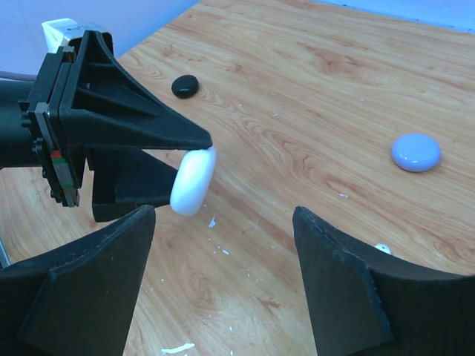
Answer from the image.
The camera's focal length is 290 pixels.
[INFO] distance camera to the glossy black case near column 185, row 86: 49.9 cm
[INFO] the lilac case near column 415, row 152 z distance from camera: 32.5 cm
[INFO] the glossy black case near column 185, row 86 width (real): 4.8 cm
